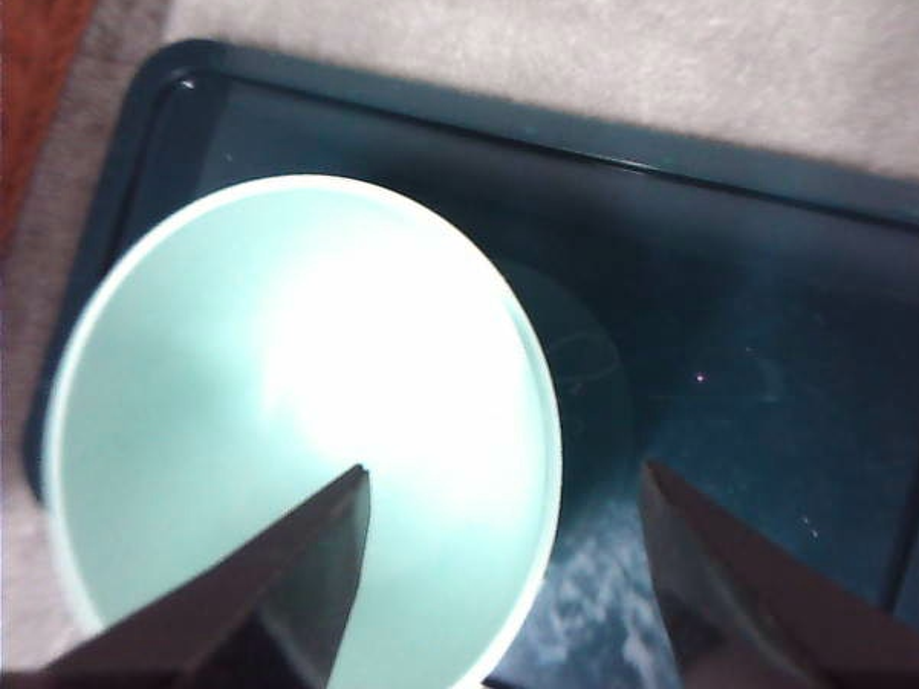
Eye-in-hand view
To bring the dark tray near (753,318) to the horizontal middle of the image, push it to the left.
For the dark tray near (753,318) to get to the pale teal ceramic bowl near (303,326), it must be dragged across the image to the left.
